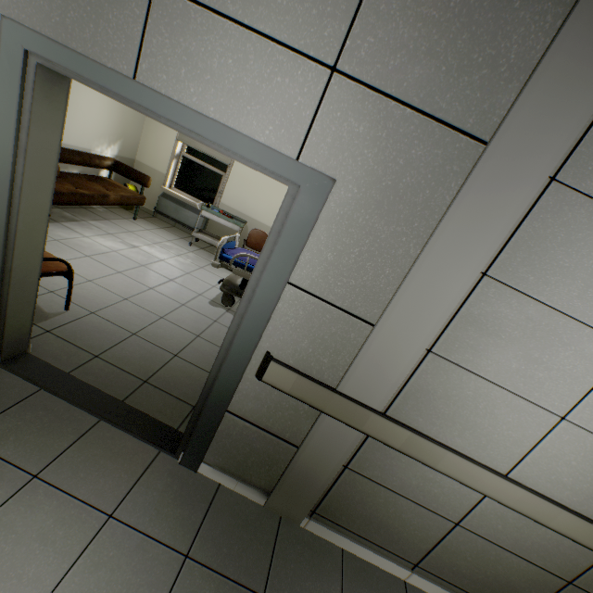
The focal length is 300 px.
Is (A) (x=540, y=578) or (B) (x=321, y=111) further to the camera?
(A) (x=540, y=578)

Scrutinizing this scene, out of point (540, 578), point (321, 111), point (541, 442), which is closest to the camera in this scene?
point (321, 111)

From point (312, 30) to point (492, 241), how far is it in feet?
4.15

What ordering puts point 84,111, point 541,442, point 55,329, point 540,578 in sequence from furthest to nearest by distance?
point 84,111
point 55,329
point 540,578
point 541,442

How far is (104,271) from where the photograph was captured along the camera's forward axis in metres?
3.97

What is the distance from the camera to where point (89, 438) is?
2.05 m

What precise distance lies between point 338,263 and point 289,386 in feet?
2.63

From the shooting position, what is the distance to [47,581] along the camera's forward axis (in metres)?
1.41

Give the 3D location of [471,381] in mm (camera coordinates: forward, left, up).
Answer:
(1652, -973, -472)

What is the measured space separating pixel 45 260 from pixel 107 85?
1.79m

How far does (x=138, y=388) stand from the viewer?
8.47 feet

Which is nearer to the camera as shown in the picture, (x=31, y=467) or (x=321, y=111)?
(x=321, y=111)

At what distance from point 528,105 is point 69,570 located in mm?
3022

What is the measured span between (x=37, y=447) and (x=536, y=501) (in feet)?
10.1

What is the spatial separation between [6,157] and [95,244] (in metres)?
3.17

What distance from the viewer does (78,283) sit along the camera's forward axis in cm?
350

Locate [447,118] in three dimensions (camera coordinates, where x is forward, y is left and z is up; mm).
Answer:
(1328, -679, 799)

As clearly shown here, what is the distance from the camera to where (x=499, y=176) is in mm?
1333

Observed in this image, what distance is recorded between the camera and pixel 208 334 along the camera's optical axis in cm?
374

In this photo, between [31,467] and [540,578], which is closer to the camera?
[31,467]

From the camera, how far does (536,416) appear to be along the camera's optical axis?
1649 millimetres

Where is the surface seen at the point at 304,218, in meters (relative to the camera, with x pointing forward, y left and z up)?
(1.52, -0.04, 0.40)

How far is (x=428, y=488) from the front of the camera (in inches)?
74.9
